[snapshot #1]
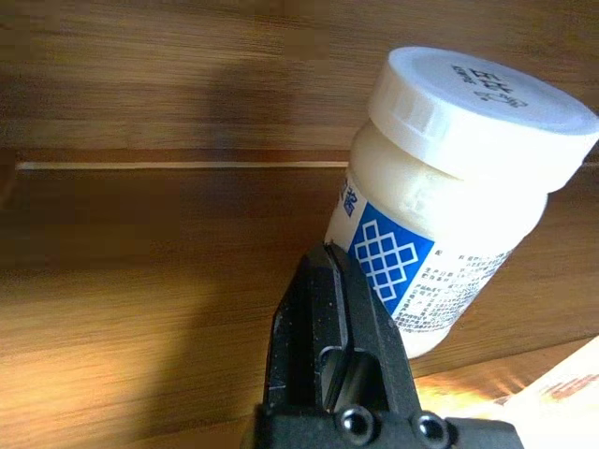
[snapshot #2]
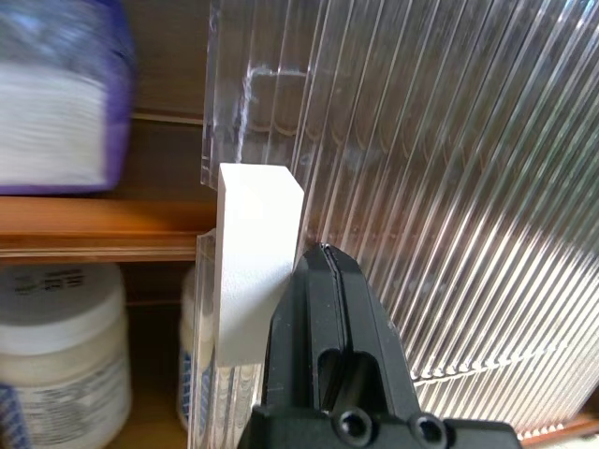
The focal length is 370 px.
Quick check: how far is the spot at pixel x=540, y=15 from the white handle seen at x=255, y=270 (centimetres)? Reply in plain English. Best guess: 16.5 cm.
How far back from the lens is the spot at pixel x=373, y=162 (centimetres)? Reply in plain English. I'd estimate 15.2 cm.
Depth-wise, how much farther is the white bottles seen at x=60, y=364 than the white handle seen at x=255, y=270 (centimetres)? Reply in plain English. Estimated 13.4 cm.
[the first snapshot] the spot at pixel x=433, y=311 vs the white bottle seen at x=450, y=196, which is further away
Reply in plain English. The spot at pixel x=433, y=311, by depth.
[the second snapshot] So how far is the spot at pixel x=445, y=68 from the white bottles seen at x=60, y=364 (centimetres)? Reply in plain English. Approximately 26.8 cm.
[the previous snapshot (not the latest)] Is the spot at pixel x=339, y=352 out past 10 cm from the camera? No
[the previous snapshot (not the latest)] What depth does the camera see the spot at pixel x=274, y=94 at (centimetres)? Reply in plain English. 21.4 cm or so.
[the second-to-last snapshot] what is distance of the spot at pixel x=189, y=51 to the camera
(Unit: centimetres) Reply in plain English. It's roughly 18.6 cm from the lens.
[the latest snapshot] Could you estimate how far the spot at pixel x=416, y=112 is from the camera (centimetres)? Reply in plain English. The spot at pixel x=416, y=112 sits about 14.6 cm away.
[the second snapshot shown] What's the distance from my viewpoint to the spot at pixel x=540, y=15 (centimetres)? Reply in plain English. Looks like 15.6 cm.
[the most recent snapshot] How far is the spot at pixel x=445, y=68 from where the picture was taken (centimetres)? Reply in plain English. Approximately 13.9 cm.
